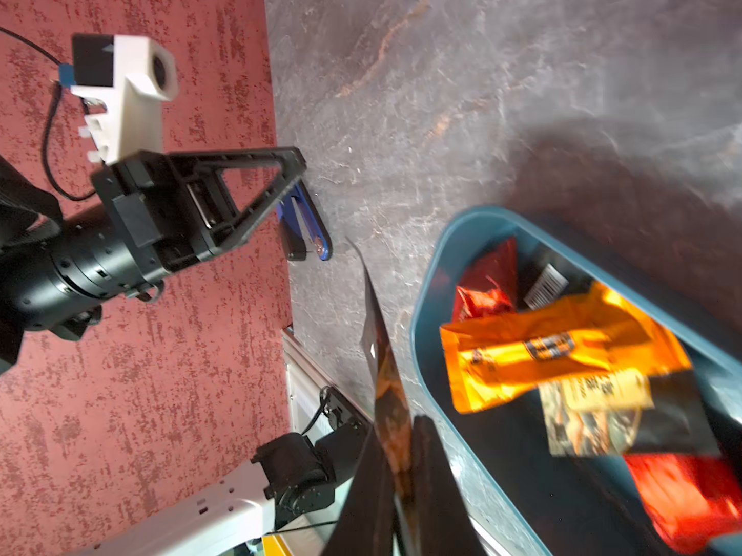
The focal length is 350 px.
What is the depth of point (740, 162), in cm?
16.8
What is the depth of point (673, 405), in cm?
17.6
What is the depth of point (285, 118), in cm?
56.7
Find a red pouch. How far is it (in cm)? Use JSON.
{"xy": [690, 489], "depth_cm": 16.8}
